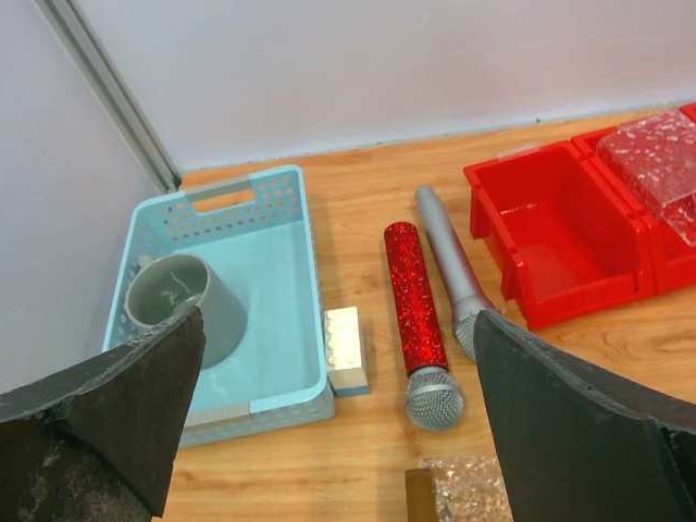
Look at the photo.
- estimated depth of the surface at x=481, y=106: 65 cm
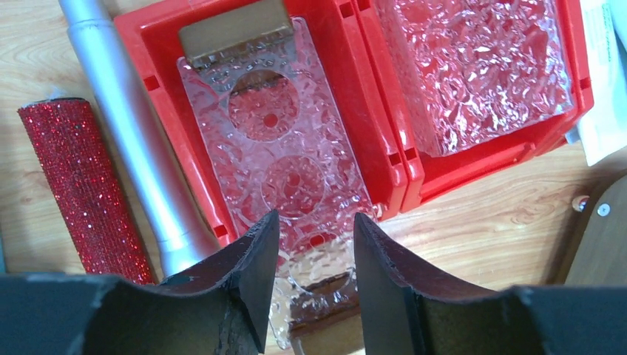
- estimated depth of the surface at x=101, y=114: 24 cm
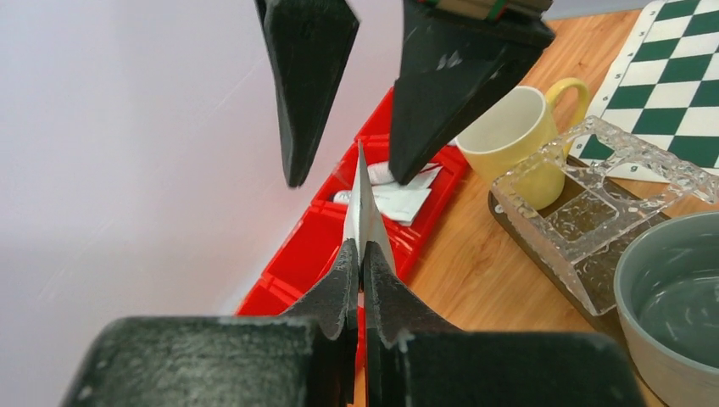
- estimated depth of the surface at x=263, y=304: 49 cm
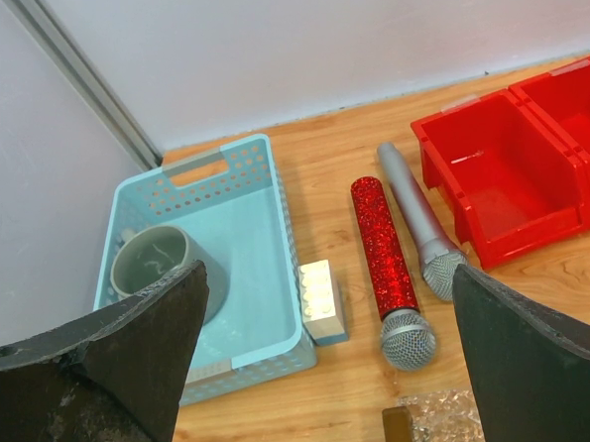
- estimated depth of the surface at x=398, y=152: 54 cm
